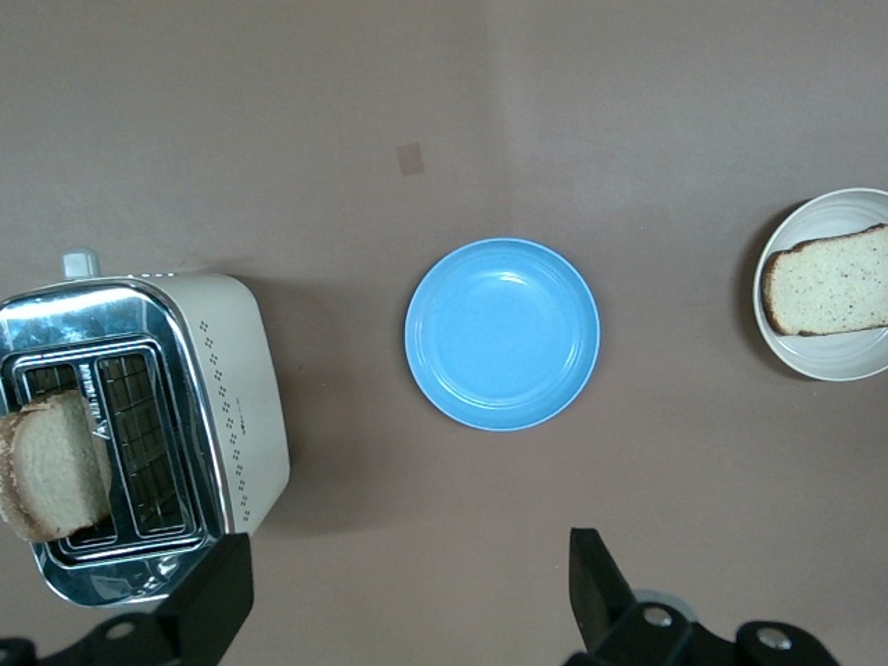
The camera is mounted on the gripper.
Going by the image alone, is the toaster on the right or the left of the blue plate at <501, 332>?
left

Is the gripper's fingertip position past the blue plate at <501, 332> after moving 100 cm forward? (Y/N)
Y

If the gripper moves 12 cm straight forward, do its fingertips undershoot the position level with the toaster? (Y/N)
Y

